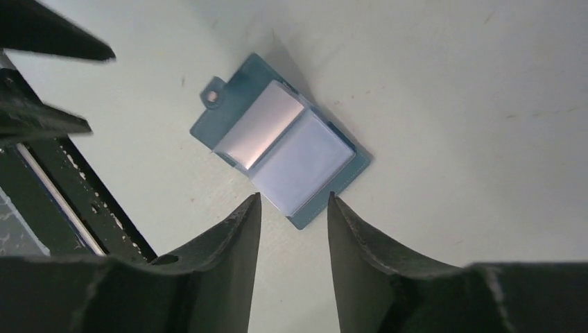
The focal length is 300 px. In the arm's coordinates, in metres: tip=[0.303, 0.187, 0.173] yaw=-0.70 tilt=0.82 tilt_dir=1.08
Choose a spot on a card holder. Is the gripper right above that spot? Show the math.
Card holder: at (260, 125)
Where the gripper would land: (328, 169)
Gap right in the image ≈ -0.071 m
Gap up in the image ≈ 0.044 m
Image right, in the arm's axes = (cos(yaw), sin(yaw)) = (cos(-0.70), sin(-0.70)) = (0.765, -0.644)
Image up, in the arm's axes = (-sin(yaw), cos(yaw)) = (0.644, 0.765)
Move = gap right · image right + gap up · image up = -0.071 · (0.765, -0.644) + 0.044 · (0.644, 0.765) = (-0.026, 0.079) m
Target = tip + move = (0.303, 0.187) + (-0.026, 0.079) = (0.277, 0.266) m
Distance to move = √((-0.026)² + 0.079²) = 0.083 m
Lined up (within 0.02 m)? 0.083 ≥ 0.02, so no
